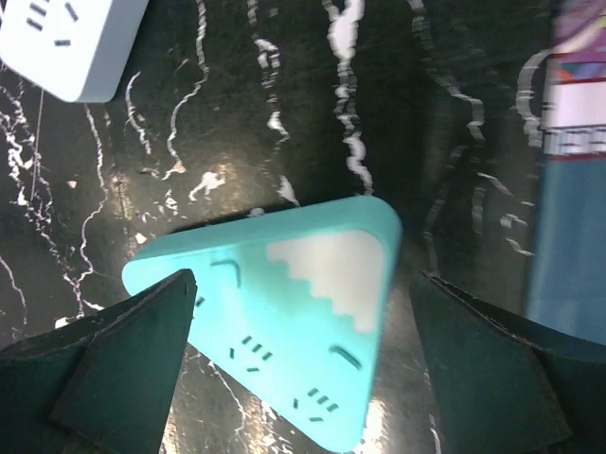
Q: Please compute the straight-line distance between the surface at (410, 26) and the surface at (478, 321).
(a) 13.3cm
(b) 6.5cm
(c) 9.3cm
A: (a)
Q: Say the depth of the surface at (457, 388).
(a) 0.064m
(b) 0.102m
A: (b)
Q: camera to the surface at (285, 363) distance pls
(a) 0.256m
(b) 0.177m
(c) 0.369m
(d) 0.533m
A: (b)
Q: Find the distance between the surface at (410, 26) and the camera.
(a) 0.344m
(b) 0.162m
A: (b)
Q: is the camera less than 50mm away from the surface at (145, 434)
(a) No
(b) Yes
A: (a)
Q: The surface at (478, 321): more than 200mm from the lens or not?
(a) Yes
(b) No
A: (b)
